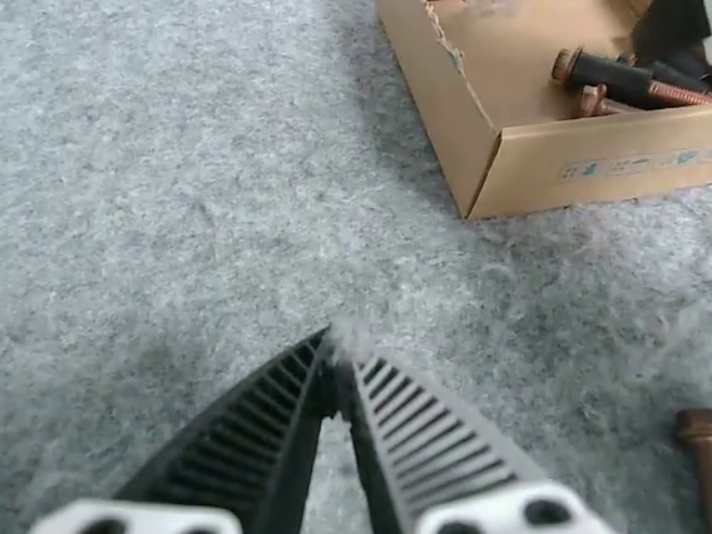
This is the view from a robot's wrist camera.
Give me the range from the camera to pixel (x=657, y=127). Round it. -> Roughly 20 cm.
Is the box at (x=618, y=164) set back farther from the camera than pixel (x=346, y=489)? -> Yes.
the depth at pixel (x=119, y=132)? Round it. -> Roughly 24 cm.
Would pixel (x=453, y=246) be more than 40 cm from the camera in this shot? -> No.
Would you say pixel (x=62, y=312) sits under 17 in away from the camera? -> Yes.
